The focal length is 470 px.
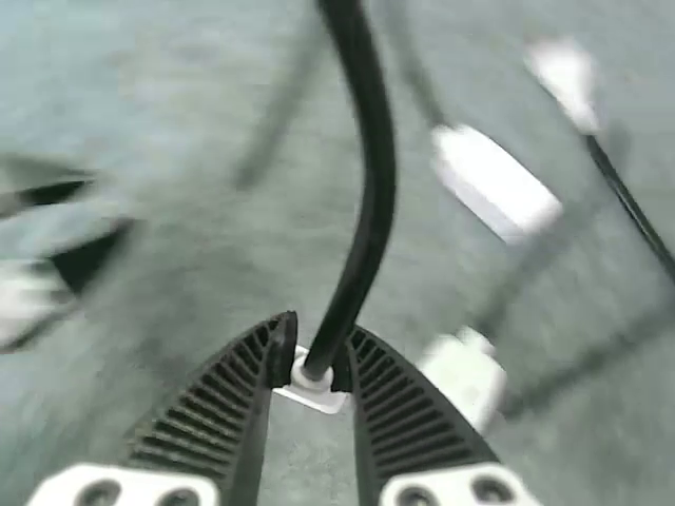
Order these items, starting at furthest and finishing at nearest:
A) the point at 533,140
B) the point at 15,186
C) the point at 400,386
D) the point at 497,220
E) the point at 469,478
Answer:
the point at 533,140 > the point at 497,220 > the point at 15,186 > the point at 400,386 > the point at 469,478

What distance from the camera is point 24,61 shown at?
0.253 m

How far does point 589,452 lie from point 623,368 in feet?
0.134

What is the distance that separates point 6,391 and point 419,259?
203 millimetres

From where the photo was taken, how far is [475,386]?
0.678 ft

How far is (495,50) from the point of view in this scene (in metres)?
0.249

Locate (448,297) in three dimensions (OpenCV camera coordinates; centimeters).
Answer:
(4.7, 2.1, 22.5)

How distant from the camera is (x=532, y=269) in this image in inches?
8.90

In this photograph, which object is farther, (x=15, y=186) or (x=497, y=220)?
(x=497, y=220)

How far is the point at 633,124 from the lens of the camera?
0.239m

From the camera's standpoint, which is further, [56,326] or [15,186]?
[56,326]

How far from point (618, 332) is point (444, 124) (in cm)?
12.8

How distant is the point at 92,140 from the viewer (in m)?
0.244

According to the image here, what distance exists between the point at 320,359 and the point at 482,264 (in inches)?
5.20

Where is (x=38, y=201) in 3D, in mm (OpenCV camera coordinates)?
(-114, -19, 176)

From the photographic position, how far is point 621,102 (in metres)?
0.242

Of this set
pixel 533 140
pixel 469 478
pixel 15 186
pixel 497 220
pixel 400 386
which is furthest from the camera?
pixel 533 140

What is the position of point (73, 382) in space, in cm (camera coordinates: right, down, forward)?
(-12.8, 6.0, 22.2)

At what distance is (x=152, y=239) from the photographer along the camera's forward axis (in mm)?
234

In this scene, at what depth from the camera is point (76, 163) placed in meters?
0.242

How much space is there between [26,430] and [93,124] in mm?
151

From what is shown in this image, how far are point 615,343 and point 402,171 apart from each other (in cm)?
12.7

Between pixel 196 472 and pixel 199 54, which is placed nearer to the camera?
pixel 196 472
